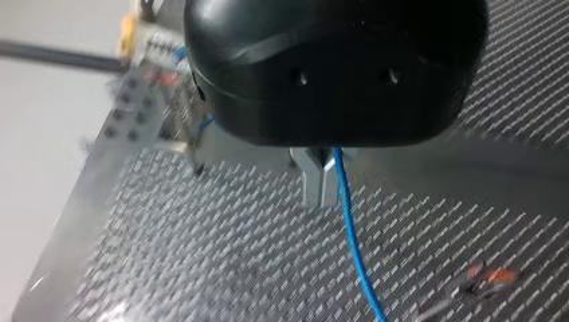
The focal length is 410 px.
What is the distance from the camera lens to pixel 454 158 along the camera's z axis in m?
0.548

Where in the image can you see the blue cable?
(352, 247)

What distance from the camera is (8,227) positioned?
1.552 ft

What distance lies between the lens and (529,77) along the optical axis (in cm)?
64.8

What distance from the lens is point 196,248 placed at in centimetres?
45.5

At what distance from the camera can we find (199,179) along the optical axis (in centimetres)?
50.4

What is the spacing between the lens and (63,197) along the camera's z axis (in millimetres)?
497

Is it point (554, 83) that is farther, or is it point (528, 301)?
point (554, 83)

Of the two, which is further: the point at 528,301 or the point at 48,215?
the point at 48,215

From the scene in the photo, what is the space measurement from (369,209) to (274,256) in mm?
131

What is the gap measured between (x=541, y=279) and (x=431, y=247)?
0.126 metres

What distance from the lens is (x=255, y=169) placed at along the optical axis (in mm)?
517

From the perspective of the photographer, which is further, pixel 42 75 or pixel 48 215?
pixel 42 75

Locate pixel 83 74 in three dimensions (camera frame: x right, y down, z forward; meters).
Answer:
(-0.310, -0.146, 0.623)

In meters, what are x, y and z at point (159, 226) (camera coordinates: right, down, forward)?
(-0.147, 0.064, 0.467)

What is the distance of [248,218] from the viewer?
48.0cm

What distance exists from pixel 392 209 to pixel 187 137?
0.262m

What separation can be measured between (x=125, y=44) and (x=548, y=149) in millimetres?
564
